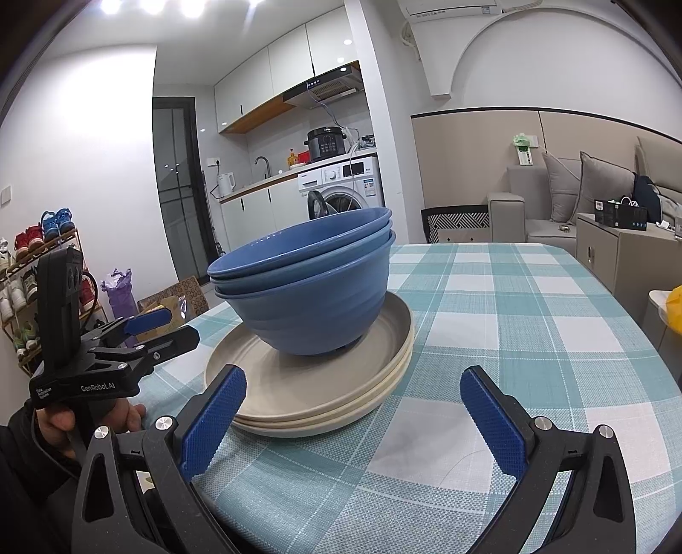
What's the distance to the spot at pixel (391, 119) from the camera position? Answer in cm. 133.9 centimetres or so.
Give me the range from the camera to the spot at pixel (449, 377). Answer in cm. 20.2 centimetres, roughly.
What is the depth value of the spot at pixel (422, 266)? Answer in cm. The depth is 50.4 centimetres.
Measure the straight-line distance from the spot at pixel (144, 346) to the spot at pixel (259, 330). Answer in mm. 91 millimetres or so.
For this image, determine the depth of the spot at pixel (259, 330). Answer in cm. Looks like 19.0 centimetres.
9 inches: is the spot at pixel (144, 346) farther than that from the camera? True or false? False.
